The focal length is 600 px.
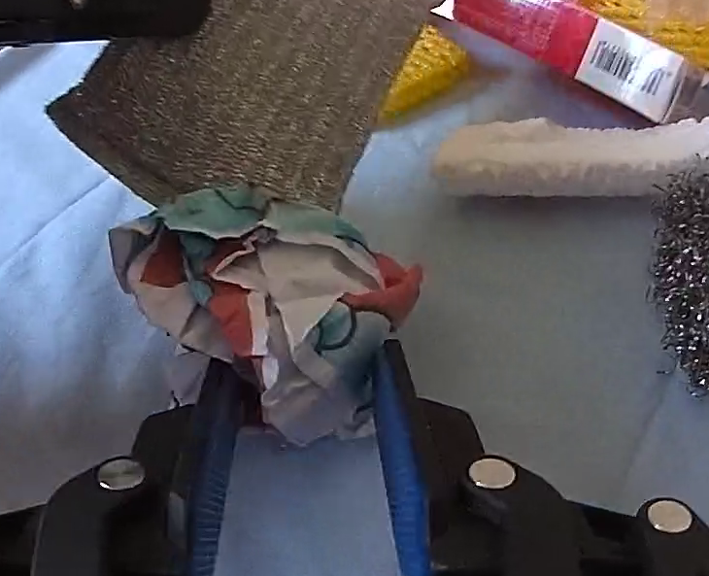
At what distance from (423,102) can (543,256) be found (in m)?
0.08

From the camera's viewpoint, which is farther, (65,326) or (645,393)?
(65,326)

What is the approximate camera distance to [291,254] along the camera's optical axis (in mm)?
116

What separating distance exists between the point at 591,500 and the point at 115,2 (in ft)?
0.53

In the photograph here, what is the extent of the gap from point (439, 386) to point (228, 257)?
69mm

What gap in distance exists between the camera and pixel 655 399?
0.14m

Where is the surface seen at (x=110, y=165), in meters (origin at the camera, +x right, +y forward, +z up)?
(-0.063, 0.144, 0.031)

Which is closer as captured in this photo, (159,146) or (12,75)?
(159,146)

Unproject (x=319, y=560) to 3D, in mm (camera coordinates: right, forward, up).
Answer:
(-7, 131, -65)

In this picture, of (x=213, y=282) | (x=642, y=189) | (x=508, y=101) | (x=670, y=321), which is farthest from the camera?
(x=508, y=101)

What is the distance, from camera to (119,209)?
0.672 ft

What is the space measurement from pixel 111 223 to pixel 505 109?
5.91 inches

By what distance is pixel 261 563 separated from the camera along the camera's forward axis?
13.2cm

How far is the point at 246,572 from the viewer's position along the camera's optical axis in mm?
131

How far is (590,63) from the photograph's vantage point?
0.592 ft

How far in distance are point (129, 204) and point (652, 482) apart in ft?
0.62

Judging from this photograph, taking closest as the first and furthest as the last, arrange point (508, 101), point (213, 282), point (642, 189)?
point (213, 282)
point (642, 189)
point (508, 101)

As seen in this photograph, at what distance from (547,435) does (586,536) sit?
7.3 centimetres

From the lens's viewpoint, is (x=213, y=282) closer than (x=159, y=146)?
Yes

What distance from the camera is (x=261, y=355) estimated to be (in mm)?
109

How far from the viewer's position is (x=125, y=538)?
0.229ft

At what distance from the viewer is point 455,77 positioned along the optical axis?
0.22 meters

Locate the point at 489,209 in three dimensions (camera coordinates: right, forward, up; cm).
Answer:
(4.3, 18.5, 2.4)
